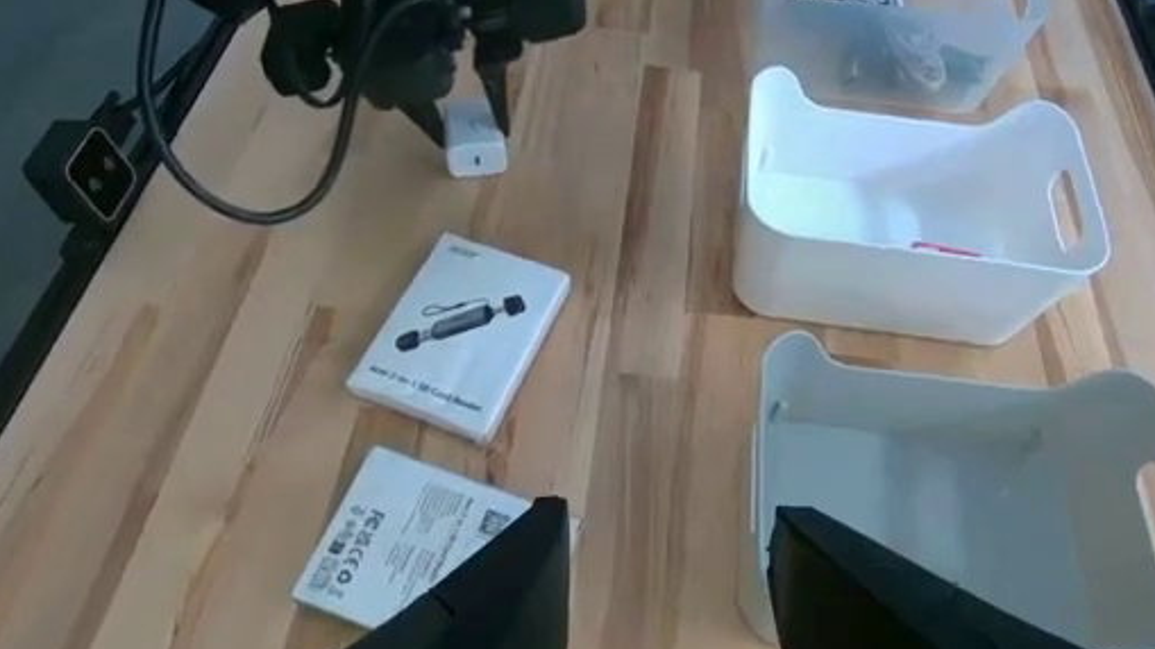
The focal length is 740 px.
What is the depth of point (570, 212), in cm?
48.3
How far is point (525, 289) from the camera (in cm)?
43.0
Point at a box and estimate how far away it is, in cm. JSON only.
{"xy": [445, 361], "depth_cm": 40.3}
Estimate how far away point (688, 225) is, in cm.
48.1
